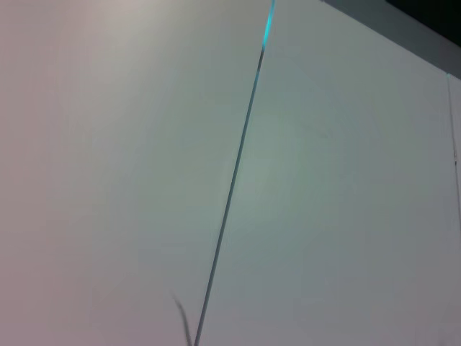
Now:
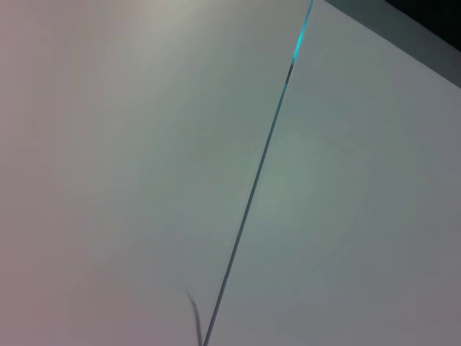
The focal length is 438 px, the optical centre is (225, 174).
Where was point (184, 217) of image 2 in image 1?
[164, 219]
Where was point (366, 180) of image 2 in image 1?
[344, 165]
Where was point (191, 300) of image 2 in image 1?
[178, 304]
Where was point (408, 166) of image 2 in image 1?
[384, 147]
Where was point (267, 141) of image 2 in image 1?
[243, 133]
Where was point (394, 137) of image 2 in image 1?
[368, 119]
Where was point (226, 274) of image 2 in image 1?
[211, 273]
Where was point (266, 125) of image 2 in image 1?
[240, 117]
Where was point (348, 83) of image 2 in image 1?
[320, 67]
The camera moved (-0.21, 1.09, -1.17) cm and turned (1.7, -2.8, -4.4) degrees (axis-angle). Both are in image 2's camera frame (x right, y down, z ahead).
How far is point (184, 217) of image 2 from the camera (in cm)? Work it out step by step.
Same point in image 1: (164, 219)
Lens distortion: small
With the camera's turn undone = (164, 219) rotated by (-1.7, 2.8, 4.4) degrees = (182, 228)
Disparity in y = 228 - 217 = 11 px
Pixels from centre = 228 - 174 = 54 px
Depth = (focal length * move down - pixels from centre * move ahead) / disparity = (438 * 1.09 - 54 * (-1.17)) / 11 = (477.42 - (-63.18)) / 11 = 540.6 / 11 = 49.1 cm
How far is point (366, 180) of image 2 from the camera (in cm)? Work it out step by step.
Same point in image 1: (344, 165)
Lens distortion: small
With the camera's turn undone = (344, 165) rotated by (-1.7, 2.8, 4.4) degrees = (367, 188)
Disparity in y = 188 - 180 = 8 px, too small to triangulate
Depth by eye: about 65.6 cm
